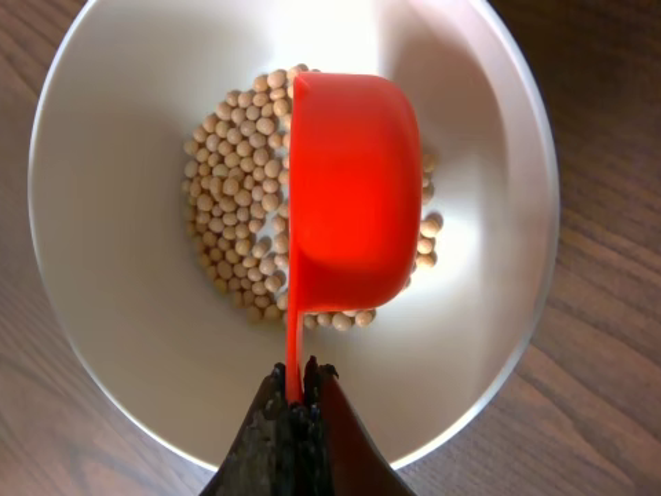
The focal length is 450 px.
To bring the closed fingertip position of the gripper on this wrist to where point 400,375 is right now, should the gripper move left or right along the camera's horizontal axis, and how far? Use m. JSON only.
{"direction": "right", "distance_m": 0.033}

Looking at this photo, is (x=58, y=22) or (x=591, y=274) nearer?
(x=591, y=274)

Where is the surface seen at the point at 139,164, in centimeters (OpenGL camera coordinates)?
(-8.0, 3.5, -18.0)

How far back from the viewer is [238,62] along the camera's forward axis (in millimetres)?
174

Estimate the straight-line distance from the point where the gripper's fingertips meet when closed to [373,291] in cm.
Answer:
3.2

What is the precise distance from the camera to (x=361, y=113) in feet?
0.314

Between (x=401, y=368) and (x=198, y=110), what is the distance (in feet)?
0.435

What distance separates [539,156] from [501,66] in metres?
0.022

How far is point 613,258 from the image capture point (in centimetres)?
19.6

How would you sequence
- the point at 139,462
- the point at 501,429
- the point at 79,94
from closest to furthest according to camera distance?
1. the point at 79,94
2. the point at 501,429
3. the point at 139,462

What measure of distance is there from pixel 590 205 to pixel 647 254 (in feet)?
0.094

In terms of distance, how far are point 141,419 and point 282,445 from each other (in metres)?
0.107

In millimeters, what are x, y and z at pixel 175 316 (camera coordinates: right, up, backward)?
(-67, -30, -188)

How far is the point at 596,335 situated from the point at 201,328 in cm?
17.1

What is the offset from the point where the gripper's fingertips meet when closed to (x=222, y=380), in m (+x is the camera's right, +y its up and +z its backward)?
(-0.034, -0.019, -0.083)

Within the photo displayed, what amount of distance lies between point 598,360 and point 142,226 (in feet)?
0.672

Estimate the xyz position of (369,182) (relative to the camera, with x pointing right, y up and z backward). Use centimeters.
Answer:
(0.8, 1.3, -9.3)

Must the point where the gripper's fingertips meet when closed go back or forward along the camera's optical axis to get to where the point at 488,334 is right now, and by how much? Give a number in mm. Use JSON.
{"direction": "forward", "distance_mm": 36}

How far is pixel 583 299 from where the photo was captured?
0.202 meters

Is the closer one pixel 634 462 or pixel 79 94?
pixel 79 94

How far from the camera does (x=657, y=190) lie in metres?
0.188

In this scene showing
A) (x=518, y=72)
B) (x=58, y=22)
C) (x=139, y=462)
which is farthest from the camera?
(x=139, y=462)

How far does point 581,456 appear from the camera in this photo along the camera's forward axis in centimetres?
21.2

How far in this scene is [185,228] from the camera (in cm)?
20.2

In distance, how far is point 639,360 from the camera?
7.85 inches

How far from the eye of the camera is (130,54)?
0.150 meters

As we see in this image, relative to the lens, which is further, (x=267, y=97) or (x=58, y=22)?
(x=58, y=22)
